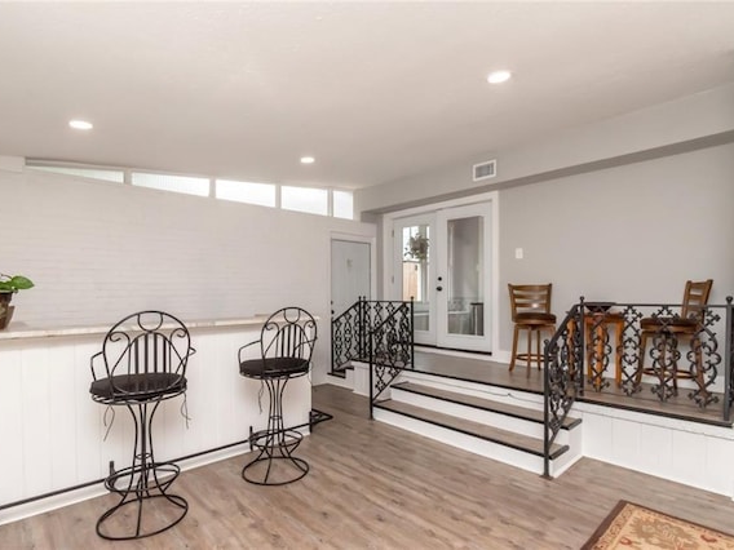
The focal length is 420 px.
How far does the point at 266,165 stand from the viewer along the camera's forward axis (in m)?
4.86

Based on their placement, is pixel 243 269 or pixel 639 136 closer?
pixel 639 136

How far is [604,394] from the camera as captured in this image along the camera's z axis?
361 cm

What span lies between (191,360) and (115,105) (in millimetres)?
1978

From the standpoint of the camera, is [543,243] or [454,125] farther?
[543,243]

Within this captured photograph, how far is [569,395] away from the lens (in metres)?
3.56

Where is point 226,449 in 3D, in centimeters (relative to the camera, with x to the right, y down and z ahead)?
(-113, 141, 338)

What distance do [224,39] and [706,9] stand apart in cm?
259

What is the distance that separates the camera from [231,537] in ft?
7.57

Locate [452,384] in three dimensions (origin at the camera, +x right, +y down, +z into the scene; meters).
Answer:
(0.85, 1.09, 4.26)

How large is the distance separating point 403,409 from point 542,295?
1.98m

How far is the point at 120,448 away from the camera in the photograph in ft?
9.43

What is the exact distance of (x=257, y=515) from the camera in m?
2.53

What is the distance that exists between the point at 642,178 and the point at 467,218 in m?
1.97

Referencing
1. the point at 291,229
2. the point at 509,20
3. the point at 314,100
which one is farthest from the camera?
the point at 291,229

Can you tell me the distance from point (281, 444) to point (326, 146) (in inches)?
111

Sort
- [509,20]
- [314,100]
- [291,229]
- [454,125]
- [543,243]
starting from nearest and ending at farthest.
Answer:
[509,20], [314,100], [454,125], [543,243], [291,229]

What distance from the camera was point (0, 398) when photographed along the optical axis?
2.43 m

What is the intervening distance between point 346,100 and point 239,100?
79 cm

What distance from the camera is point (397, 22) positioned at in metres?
2.27

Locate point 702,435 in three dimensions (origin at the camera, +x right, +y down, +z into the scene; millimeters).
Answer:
(2260, 1086, 2947)

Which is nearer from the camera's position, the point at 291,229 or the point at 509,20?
the point at 509,20

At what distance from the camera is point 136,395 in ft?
7.54
